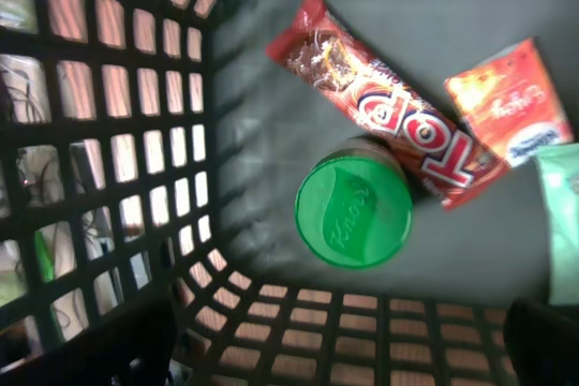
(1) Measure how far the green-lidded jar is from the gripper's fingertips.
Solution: 6.9 centimeters
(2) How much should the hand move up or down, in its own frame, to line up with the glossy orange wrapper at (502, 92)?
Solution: 3.4 centimeters up
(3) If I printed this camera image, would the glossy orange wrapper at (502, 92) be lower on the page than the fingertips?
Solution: no
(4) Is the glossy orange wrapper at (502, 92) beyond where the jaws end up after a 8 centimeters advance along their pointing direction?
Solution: yes
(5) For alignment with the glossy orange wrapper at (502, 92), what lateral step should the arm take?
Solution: 10.3 centimeters to the right
